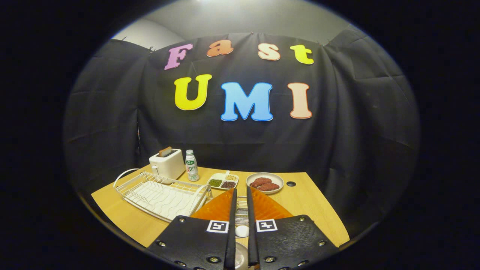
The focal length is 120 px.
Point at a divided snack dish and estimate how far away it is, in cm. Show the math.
Location: (223, 181)
Opposite edges: (209, 180), (238, 180)
Size in pixels = 238 - 209 = 29 px
True size ~ 15.7 cm
Depth = focal length * true size / size in pixels = 120 * 15.7 / 29 = 65.0 cm
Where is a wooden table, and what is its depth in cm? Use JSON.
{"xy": [311, 210], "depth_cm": 37.0}
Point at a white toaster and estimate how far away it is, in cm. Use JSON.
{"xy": [167, 163], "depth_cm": 51.8}
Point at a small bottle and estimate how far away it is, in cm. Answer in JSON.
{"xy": [191, 165], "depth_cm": 58.6}
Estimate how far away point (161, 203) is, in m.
0.364
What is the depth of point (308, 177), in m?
0.689
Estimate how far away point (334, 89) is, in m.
0.666
